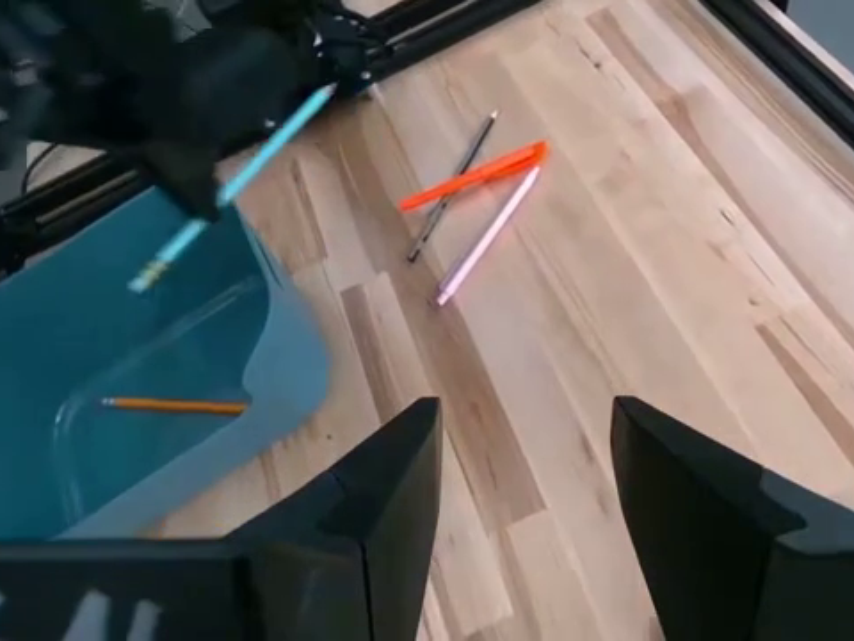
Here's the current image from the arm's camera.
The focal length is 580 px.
Estimate how much forward motion is left before the fingertips draw level with the dark thin pencil. Round it.
Answer: Roughly 0.40 m.
Give the horizontal offset in the image from the fingertips to the dark thin pencil. Round it.
Answer: Left by 0.05 m.
